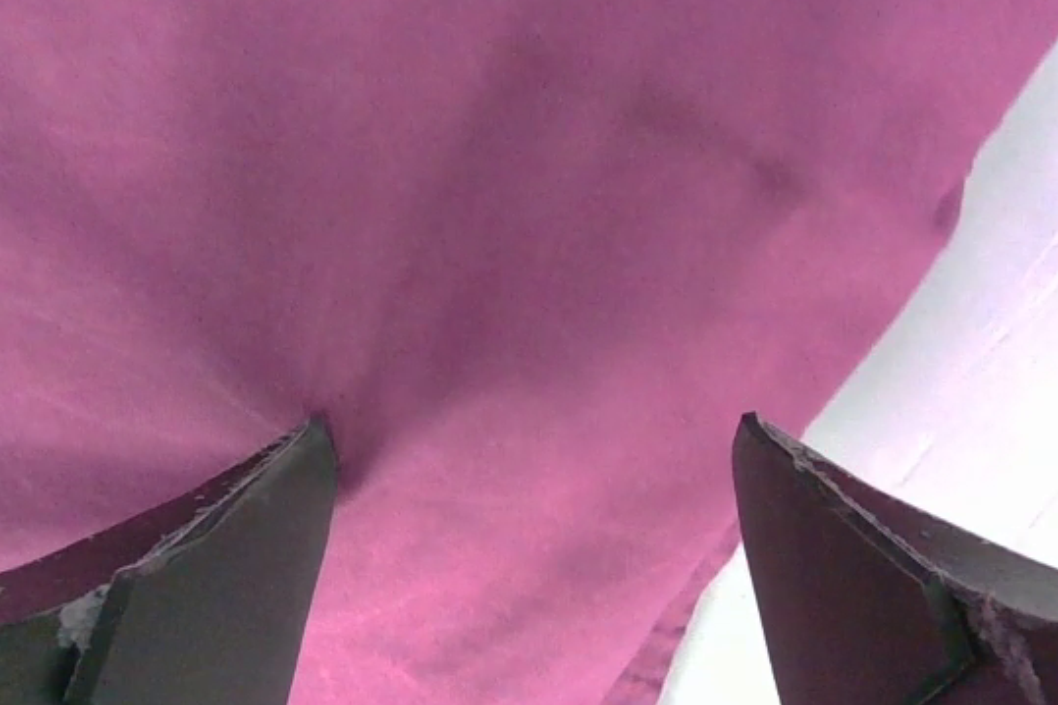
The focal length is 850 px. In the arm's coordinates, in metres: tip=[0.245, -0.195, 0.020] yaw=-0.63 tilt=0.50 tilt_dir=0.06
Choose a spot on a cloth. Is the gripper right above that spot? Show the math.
Cloth: pixel (446, 154)
Going straight down, the gripper lands at: (501, 395)
Offset right in the image ≈ -0.007 m
Offset up in the image ≈ 0.048 m
Image right, in the arm's axes = (cos(yaw), sin(yaw)) = (cos(-0.63), sin(-0.63)) = (0.808, -0.589)
Image up, in the arm's axes = (-sin(yaw), cos(yaw)) = (0.589, 0.808)
Move = offset right * image right + offset up * image up = -0.007 * (0.808, -0.589) + 0.048 * (0.589, 0.808) = (0.023, 0.043) m
Target = tip + move = (0.245, -0.195) + (0.023, 0.043) = (0.268, -0.152) m
Length of the move = sqrt(0.023^2 + 0.043^2) = 0.049 m
Lined up (within 0.02 m)? 0.049 >= 0.02, so no
